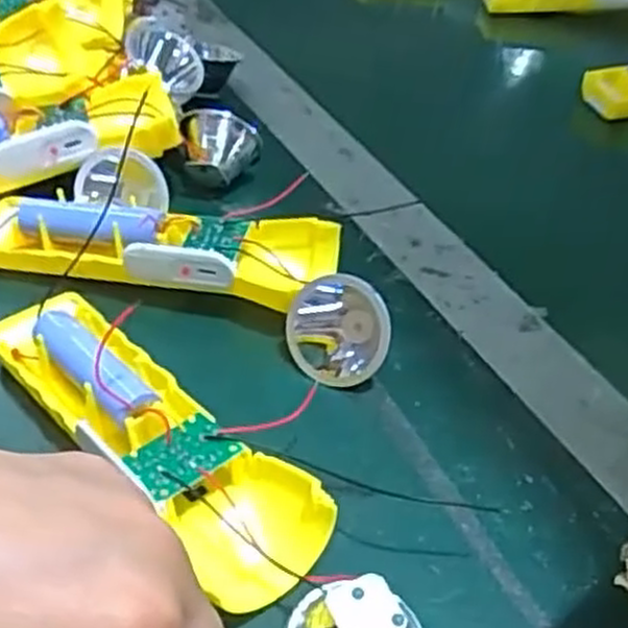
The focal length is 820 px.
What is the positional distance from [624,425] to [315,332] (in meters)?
0.130

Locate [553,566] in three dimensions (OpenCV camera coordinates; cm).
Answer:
(8.3, 8.8, 27.4)

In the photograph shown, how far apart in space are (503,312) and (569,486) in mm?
100

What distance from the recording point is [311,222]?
1.244 feet

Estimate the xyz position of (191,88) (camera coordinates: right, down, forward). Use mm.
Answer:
(-68, -124, 475)

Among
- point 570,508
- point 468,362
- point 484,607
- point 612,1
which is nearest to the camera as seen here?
point 484,607

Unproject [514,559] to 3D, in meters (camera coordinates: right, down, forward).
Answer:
(0.070, 0.086, 0.277)

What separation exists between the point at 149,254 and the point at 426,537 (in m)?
0.167

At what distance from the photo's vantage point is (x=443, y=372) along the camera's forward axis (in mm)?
350

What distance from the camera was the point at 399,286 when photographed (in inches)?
15.45

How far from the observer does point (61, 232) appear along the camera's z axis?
1.213 feet

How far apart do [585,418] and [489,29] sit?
444mm

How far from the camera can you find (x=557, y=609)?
261 mm

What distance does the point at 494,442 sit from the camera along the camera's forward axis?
0.317m

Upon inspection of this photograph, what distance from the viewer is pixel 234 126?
0.426 metres

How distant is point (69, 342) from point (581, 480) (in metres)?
0.202

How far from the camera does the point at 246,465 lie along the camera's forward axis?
280 millimetres

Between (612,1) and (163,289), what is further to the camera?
(612,1)

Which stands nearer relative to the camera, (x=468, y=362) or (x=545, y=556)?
(x=545, y=556)

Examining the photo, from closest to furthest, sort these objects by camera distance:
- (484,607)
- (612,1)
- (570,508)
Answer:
(484,607) → (570,508) → (612,1)

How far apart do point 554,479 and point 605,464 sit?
0.071ft

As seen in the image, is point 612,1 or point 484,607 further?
point 612,1

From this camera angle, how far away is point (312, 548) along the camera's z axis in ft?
0.872
